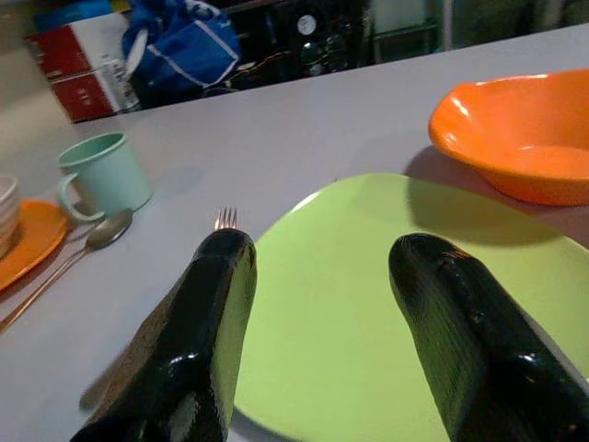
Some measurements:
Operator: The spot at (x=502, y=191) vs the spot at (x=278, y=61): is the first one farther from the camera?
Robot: nope
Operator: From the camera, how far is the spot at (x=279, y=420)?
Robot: 178 millimeters
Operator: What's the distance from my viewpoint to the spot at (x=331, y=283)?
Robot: 254 millimeters
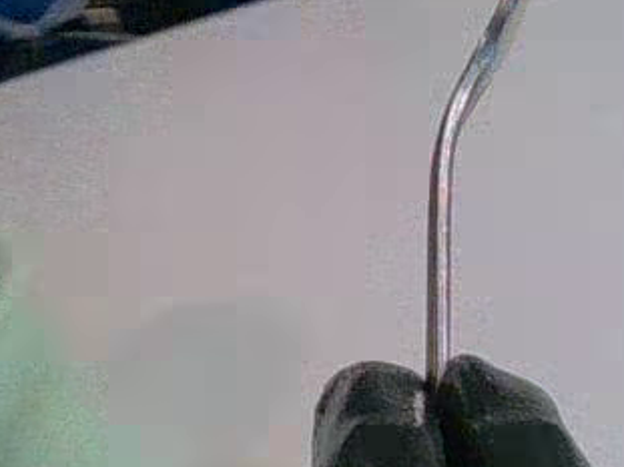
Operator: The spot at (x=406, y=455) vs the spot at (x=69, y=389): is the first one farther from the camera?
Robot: nope
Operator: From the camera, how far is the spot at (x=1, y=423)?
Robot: 189 millimeters
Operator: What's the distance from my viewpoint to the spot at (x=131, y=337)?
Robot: 293 millimeters
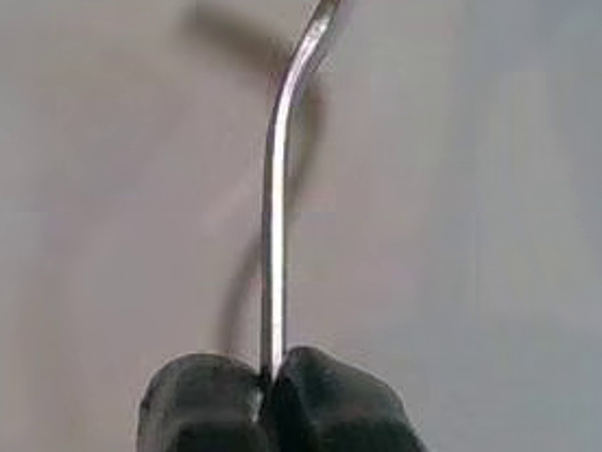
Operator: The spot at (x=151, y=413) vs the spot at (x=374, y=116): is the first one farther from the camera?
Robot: nope
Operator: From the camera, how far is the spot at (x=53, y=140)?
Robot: 163 millimeters
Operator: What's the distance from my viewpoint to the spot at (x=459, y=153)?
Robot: 131 millimeters
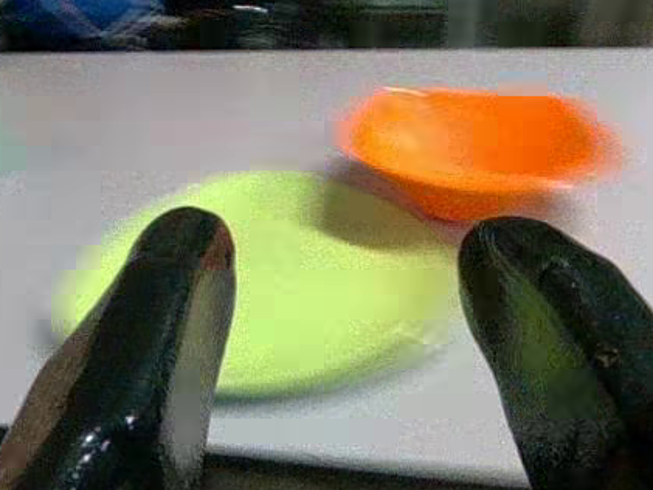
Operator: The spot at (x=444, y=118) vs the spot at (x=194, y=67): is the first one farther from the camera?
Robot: nope
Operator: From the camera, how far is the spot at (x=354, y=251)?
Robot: 402 millimeters
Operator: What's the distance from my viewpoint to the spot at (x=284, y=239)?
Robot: 417 millimeters
